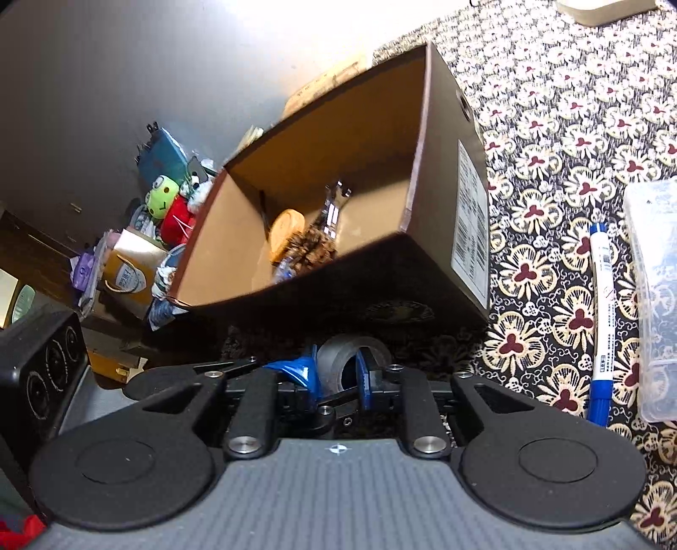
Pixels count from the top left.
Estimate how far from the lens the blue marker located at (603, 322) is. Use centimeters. Depth: 12.9 cm.
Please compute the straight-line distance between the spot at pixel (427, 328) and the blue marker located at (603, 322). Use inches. Straight line: 4.9 in.
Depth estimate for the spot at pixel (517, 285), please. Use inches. Approximately 7.5 in.
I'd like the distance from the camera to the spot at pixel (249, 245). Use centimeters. Approximately 42.2 cm.
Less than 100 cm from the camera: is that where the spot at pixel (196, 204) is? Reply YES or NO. YES
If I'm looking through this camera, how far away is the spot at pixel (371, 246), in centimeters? 13.0 cm from the camera.
